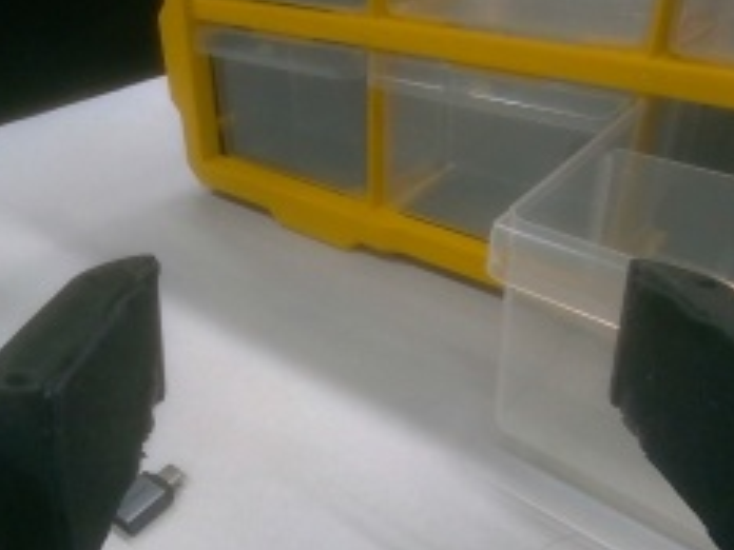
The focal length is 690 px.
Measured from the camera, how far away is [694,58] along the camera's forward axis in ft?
0.787

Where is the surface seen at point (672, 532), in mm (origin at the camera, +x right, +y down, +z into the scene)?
(92, 78, 217)

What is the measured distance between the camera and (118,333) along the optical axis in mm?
78

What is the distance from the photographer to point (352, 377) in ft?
0.929

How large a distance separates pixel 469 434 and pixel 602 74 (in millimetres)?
141

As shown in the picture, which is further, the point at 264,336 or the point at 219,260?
the point at 219,260

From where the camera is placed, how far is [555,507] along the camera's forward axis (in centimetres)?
23.1

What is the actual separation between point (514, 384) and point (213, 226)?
22.8 centimetres

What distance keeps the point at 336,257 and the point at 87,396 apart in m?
0.293

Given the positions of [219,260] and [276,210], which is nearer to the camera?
[219,260]

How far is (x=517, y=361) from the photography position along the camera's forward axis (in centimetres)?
21.0

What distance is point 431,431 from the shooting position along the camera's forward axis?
0.259 metres

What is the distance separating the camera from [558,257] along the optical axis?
6.64 inches

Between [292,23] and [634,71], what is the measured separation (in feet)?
0.536

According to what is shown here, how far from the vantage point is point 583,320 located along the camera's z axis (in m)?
0.185

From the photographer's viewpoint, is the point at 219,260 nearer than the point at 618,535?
No

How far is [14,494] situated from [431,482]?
0.624ft

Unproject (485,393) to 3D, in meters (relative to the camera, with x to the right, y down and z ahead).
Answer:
(0.046, 0.047, 0.277)

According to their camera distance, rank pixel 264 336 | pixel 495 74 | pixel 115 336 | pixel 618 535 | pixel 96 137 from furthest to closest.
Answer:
1. pixel 96 137
2. pixel 264 336
3. pixel 495 74
4. pixel 618 535
5. pixel 115 336

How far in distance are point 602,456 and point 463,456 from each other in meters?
0.057

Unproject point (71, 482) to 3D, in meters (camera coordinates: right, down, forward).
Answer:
(-0.029, 0.020, 0.066)

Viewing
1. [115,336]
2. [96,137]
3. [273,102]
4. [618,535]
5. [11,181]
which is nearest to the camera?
[115,336]

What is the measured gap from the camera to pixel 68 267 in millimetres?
352
